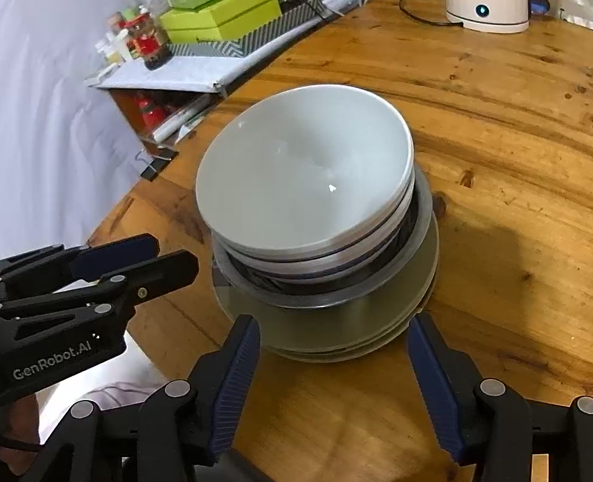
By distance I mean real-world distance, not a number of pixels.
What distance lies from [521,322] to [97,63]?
4.043ft

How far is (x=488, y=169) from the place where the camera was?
0.246 meters

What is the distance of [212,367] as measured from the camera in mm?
92

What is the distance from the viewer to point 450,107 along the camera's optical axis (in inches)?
11.86

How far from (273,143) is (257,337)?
0.412 feet

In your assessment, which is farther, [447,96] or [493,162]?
[447,96]

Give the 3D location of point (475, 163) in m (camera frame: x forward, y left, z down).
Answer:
(0.253, -0.149, -0.065)

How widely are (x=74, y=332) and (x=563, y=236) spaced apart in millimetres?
288

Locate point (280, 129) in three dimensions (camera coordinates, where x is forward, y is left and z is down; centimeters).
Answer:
(20.1, 1.0, -6.8)

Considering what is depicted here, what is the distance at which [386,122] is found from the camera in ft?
0.547

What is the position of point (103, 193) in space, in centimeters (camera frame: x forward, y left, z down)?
(110.0, 71.2, -16.9)

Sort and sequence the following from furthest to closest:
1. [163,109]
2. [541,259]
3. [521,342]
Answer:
[163,109] > [541,259] > [521,342]

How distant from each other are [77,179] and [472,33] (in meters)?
1.205

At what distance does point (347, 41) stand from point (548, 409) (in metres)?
0.527

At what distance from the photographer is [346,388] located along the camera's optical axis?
189mm

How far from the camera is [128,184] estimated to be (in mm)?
1166

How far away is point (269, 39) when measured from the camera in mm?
540

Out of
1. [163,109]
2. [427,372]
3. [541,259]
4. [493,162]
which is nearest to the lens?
[427,372]

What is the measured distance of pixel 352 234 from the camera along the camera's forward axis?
5.23 inches

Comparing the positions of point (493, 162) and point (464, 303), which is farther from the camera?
point (493, 162)

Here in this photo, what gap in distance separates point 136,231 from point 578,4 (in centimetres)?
78.1

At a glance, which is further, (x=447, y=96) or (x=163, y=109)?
(x=163, y=109)

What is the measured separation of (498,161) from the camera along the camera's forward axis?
24.7cm
